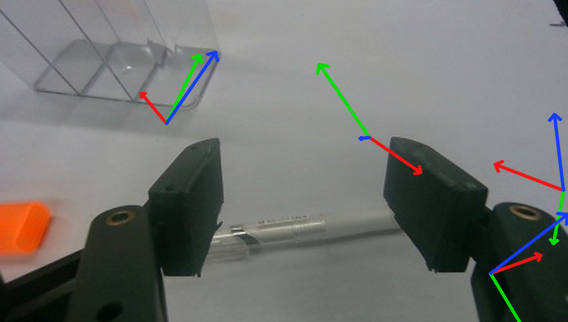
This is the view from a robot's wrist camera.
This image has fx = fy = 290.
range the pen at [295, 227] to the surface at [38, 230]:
0.127 metres
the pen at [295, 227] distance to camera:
0.139 metres
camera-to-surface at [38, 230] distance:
0.143 metres
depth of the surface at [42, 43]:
0.160 metres
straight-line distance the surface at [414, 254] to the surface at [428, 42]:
0.155 metres
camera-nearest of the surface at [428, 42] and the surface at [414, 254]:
the surface at [414, 254]
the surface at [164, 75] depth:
0.180 metres
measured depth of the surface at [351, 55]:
0.206 metres
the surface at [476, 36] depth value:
0.208 metres
